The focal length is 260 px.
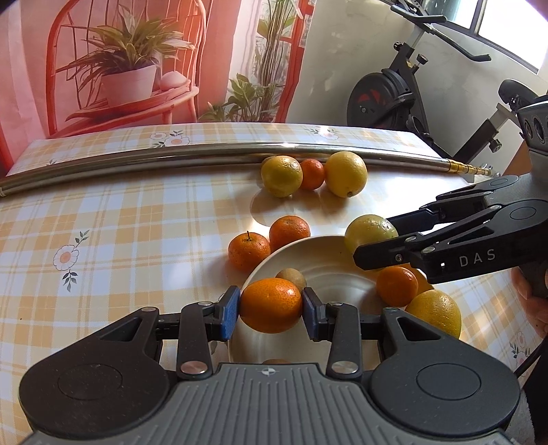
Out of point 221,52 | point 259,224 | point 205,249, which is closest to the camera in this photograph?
point 205,249

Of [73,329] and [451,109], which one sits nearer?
[73,329]

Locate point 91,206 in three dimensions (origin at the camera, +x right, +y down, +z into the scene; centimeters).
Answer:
(-20.0, -3.0, 23.7)

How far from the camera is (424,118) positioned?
0.89 m

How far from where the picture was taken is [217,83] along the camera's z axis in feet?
2.19

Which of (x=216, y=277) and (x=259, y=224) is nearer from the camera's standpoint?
(x=216, y=277)

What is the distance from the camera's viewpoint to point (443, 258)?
111 mm

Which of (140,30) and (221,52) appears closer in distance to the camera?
(140,30)

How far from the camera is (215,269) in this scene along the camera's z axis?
0.711ft

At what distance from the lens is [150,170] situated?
291mm

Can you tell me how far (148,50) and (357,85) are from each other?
119.2cm

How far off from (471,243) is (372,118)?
1.28 metres

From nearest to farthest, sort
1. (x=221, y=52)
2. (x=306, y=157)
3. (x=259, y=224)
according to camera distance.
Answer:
(x=259, y=224), (x=306, y=157), (x=221, y=52)

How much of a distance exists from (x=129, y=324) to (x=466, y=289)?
0.34 metres

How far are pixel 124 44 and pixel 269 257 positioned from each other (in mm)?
547

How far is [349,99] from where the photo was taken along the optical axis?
1.31 meters

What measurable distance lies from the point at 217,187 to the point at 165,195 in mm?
60

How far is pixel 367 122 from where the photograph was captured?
1189 mm

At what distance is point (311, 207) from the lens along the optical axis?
0.964ft

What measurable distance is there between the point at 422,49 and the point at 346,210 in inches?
54.15

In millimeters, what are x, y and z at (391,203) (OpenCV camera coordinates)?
(172, -40, 328)

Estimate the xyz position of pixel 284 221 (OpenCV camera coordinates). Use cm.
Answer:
(1.4, -1.0, 23.1)

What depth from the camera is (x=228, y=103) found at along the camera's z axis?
2.480ft
